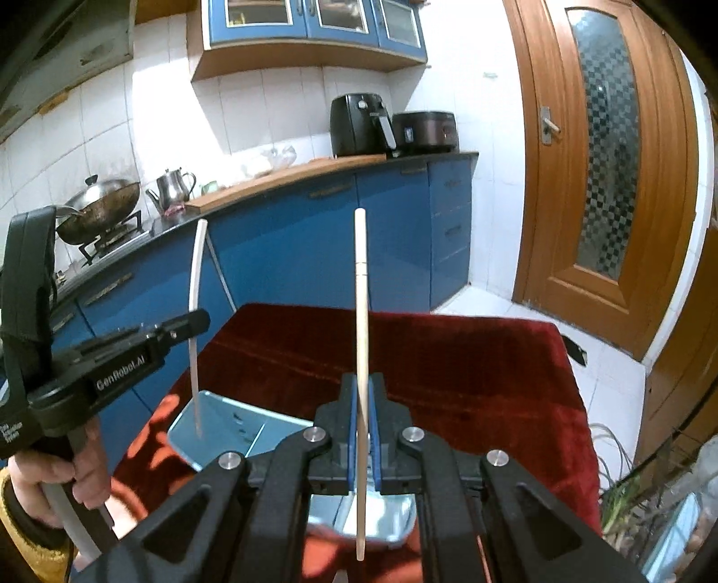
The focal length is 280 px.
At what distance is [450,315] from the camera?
41.4 centimetres

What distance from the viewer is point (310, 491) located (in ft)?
0.21

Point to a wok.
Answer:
(100, 208)

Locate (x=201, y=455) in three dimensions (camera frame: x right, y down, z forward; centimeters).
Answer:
(-13.7, 12.5, 18.5)

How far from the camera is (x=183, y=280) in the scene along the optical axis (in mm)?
557

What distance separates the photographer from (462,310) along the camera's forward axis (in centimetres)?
139.3

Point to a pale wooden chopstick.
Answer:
(361, 287)

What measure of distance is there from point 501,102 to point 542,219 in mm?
591

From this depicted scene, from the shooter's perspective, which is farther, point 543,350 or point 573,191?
point 573,191

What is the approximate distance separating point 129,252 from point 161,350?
20.00 inches

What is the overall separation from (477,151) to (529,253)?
56.6 centimetres

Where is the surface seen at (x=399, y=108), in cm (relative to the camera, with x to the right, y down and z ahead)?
(22.9, -116.8, 125.9)

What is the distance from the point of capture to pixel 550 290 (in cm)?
114.9

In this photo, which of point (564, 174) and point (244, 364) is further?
point (564, 174)

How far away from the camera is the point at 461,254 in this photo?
4.538 feet

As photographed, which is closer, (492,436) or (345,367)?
(492,436)

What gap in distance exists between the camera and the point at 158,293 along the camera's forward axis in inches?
20.54

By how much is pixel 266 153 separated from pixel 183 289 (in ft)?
1.84

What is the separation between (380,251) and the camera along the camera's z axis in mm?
968
